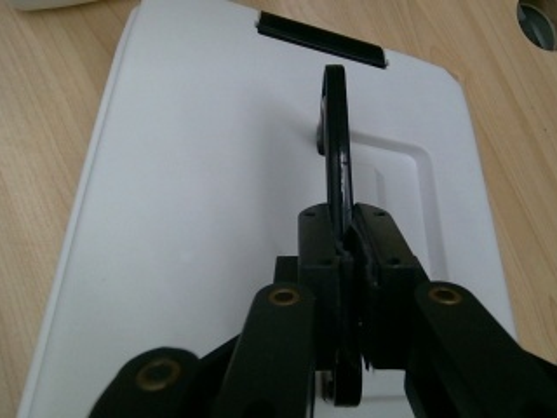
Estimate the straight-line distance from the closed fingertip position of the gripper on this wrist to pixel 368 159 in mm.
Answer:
102

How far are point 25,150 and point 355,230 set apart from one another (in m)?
0.179

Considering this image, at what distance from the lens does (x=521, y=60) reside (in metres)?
0.254

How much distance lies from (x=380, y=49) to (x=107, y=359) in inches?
8.00

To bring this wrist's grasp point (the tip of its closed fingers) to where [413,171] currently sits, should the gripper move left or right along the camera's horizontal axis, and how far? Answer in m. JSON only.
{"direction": "right", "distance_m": 0.058}

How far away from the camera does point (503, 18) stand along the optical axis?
0.846 feet

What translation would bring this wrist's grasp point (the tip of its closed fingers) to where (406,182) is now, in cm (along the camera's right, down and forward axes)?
(5.3, -2.1, 9.3)

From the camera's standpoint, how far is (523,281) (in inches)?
8.86

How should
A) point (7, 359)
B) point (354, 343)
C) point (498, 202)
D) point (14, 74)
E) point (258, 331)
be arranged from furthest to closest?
1. point (498, 202)
2. point (14, 74)
3. point (7, 359)
4. point (354, 343)
5. point (258, 331)

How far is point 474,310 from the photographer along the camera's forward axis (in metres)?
0.066

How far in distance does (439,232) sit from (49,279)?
0.195 m

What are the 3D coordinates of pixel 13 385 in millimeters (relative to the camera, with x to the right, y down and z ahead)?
(-118, 79, 179)

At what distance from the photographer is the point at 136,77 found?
18.1 cm

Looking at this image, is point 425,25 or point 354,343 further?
point 425,25

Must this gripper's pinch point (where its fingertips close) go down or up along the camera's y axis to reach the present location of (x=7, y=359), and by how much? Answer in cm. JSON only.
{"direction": "down", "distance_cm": 6.2}

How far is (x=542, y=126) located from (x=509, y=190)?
5.8cm

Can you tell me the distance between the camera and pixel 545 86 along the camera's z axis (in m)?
0.254

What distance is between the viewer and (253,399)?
2.01 inches

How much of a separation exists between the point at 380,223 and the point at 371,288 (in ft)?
0.074

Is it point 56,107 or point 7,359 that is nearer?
point 7,359

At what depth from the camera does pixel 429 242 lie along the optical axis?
0.197m

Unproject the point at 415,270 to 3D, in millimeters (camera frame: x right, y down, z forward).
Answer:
(28, 13, 76)

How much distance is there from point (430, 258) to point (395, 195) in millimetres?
38

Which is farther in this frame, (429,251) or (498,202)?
(498,202)

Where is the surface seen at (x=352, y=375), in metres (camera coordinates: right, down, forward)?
(0.017, 0.038, 0.086)

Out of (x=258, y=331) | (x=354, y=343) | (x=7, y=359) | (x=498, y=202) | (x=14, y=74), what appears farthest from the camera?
(x=498, y=202)

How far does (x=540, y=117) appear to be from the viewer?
249mm
